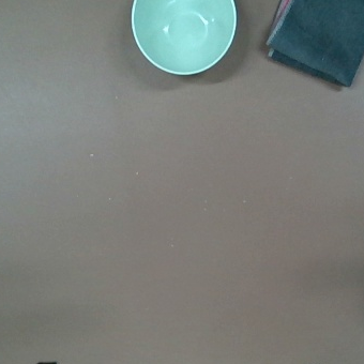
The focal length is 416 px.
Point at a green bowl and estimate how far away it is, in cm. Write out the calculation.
Position in the image: (183, 18)
Edges: (131, 20), (236, 20)
Apparent span = 236 - 131 = 105 px
True span ≈ 12.1 cm
Distance = focal length · true span / apparent span = 416 · 12.1 / 105 = 47.9 cm
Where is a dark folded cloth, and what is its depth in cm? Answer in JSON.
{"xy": [332, 19], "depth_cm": 50.0}
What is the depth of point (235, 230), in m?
0.578
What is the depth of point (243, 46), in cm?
52.7
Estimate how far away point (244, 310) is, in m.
0.603
